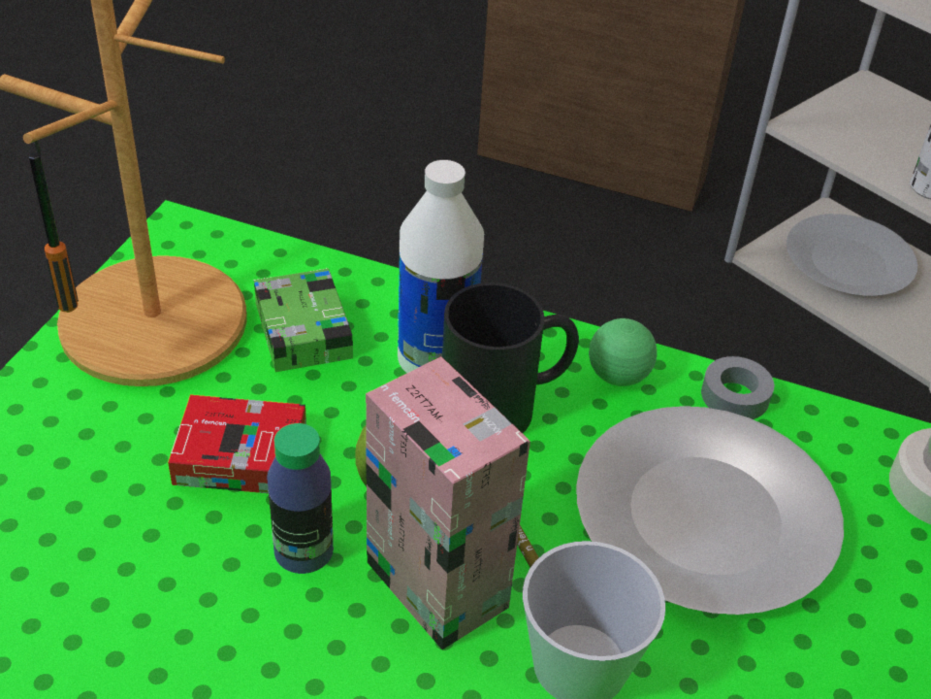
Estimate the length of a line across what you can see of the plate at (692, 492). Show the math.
Physical size ≈ 20.0 cm
Edges: (611, 427), (814, 589)
Size in pixels = √((814 - 611)² + (589 - 427)²) = 260 px
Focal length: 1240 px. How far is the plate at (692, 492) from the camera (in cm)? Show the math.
Distance from the camera = focal length × physical size / size in pixels = 1240 × 20.0 / 260 = 95.4 cm
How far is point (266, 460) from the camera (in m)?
0.933
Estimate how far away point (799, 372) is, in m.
1.992
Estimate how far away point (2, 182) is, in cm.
225.1
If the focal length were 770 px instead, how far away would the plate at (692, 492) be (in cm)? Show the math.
Distance from the camera = focal length × physical size / size in pixels = 770 × 20.0 / 260 = 59.2 cm
